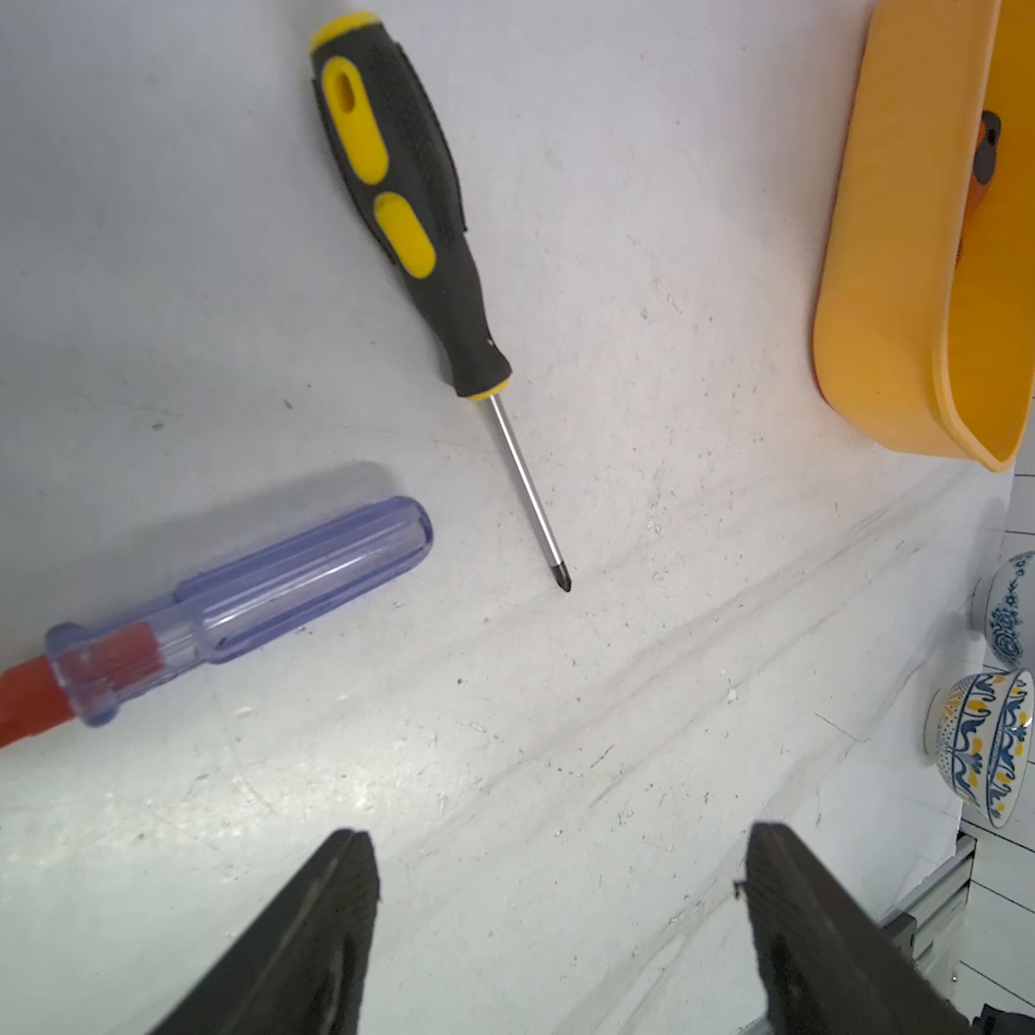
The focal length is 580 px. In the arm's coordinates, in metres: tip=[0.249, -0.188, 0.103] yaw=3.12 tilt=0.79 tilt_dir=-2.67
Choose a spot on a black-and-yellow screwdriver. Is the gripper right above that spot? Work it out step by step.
Black-and-yellow screwdriver: pixel (405, 204)
Where the gripper would land: (329, 683)
Offset right in the picture: about 0.015 m
Offset up in the picture: about 0.112 m
Picture right, in the arm's axes = (cos(yaw), sin(yaw)) = (cos(3.12), sin(3.12)) = (-1.000, 0.022)
Picture up, in the arm's axes = (-sin(yaw), cos(yaw)) = (-0.022, -1.000)
Move = offset right * picture right + offset up * picture up = 0.015 * (-1.000, 0.022) + 0.112 * (-0.022, -1.000) = (-0.017, -0.112) m
Goal = tip + move = (0.249, -0.188) + (-0.017, -0.112) = (0.232, -0.300) m
Length of the move = sqrt((-0.017)^2 + (-0.112)^2) = 0.113 m
Lined up (within 0.02 m)? 0.113 >= 0.02, so no
